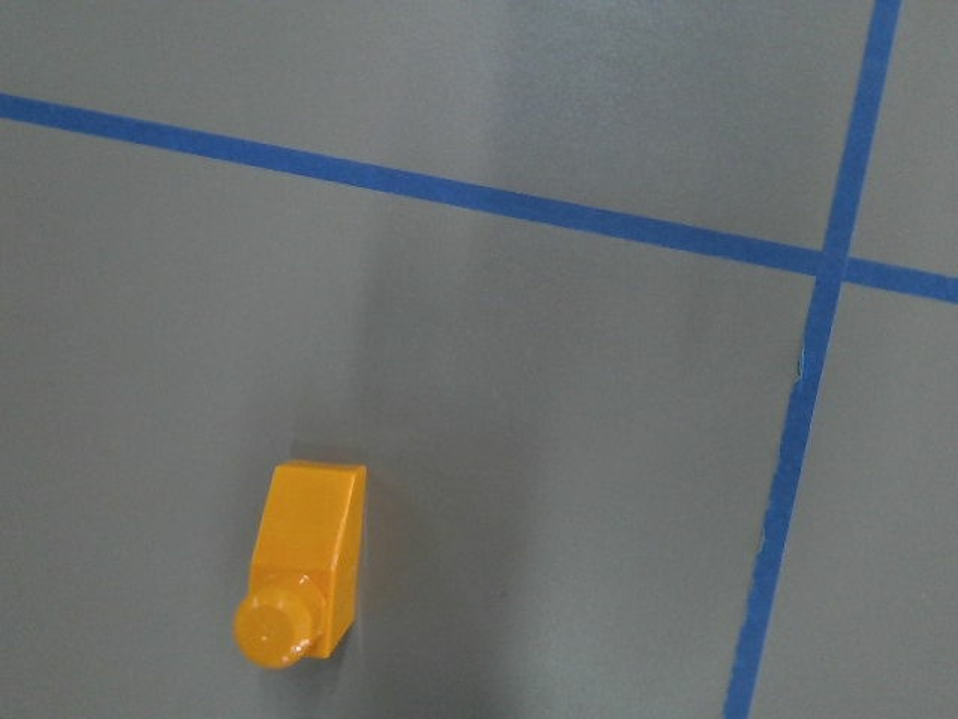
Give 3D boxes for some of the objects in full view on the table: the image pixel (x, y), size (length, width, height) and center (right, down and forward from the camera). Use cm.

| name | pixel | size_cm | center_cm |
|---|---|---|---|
| orange plastic block | [300, 601] | [6.3, 3.3, 5.6] | [-6.3, 7.1, 25.3] |

